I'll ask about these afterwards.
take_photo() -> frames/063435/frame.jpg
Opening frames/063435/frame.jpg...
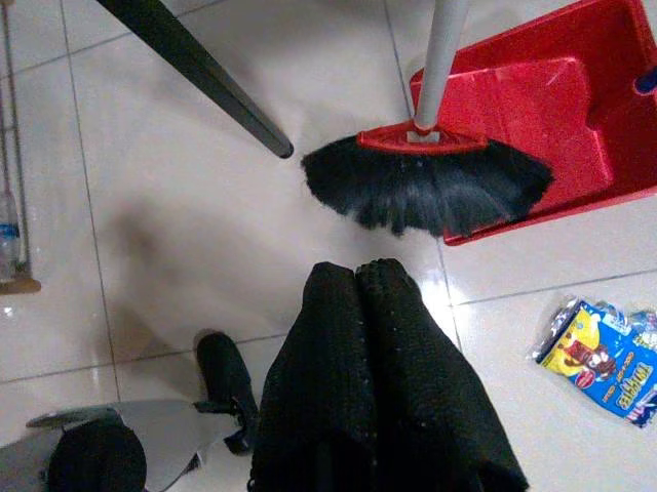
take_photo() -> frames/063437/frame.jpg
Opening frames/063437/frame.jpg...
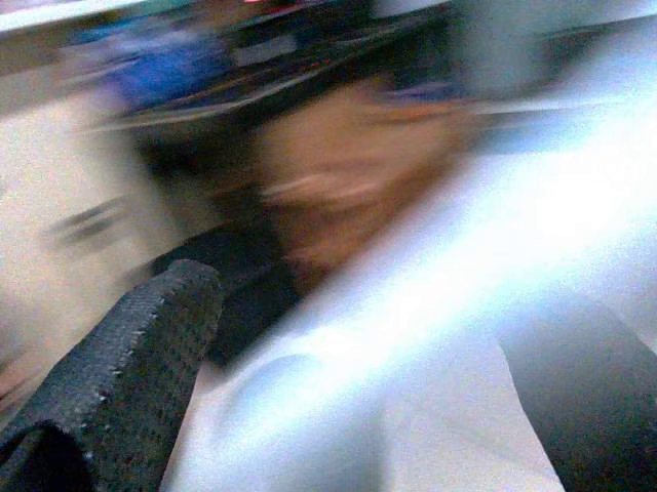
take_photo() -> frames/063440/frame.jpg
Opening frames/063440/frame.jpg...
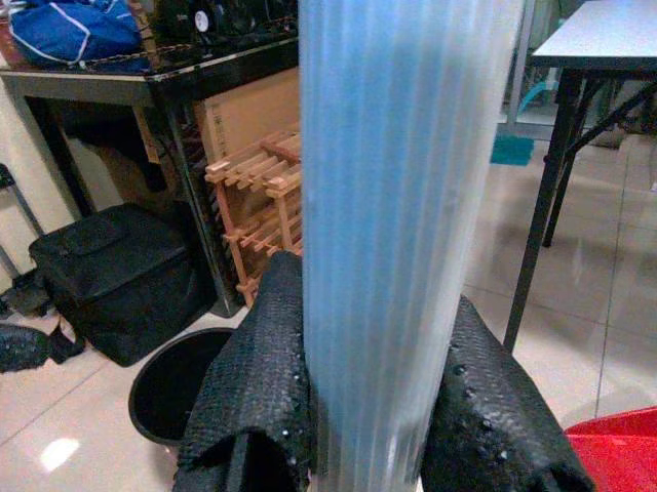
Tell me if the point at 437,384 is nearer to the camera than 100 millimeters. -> yes
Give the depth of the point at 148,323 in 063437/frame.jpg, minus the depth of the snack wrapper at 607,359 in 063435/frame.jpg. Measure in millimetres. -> -471
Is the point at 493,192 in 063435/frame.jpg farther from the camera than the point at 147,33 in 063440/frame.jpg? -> no
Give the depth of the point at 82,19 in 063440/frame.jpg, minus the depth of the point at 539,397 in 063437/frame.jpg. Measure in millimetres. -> 985
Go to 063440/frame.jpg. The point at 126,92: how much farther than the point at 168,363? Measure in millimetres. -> 147
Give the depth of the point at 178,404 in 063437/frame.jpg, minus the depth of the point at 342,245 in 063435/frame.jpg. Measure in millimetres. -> -537
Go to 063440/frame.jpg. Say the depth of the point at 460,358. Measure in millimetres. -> 65
